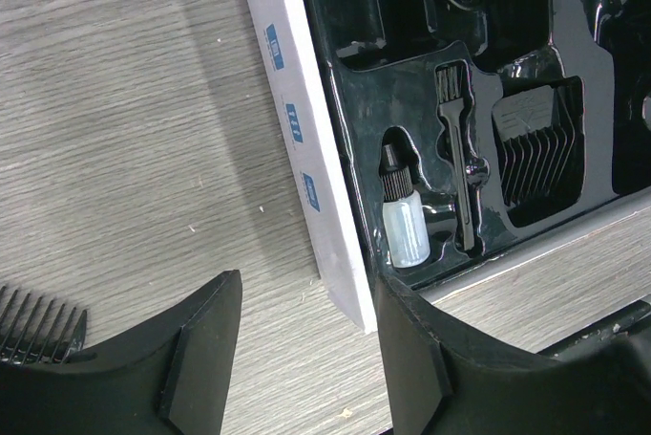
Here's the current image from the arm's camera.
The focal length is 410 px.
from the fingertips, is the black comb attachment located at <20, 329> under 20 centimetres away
Yep

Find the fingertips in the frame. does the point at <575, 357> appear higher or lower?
Lower

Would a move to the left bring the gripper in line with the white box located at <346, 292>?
Nope

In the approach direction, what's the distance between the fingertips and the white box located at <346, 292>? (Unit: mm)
14 millimetres

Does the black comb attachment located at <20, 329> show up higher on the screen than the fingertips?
Nope

